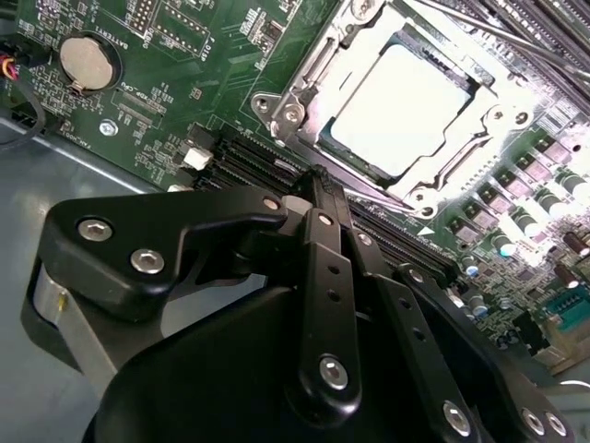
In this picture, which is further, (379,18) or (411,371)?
(379,18)

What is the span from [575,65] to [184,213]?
157 millimetres

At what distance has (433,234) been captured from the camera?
0.189 m

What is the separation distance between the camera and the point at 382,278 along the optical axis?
0.339 ft

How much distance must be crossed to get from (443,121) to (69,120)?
0.163 meters

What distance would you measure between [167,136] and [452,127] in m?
0.123

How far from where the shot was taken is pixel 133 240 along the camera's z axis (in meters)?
0.077

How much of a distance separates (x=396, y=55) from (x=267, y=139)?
0.063 metres

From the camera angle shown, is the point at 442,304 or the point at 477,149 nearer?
the point at 442,304

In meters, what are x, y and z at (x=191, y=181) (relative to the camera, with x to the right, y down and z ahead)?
(-0.044, -0.016, 0.157)

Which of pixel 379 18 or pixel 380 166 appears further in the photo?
pixel 380 166

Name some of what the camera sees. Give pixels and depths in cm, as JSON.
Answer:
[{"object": "cpu", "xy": [406, 111], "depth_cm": 14.7}]

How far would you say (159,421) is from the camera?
5.3 centimetres

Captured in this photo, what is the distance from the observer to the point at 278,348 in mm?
74

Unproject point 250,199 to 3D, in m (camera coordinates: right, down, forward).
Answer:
(-0.013, -0.006, 0.112)

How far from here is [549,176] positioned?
0.167 m

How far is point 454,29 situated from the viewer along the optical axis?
0.442ft

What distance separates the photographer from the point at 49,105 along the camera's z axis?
15.8 cm
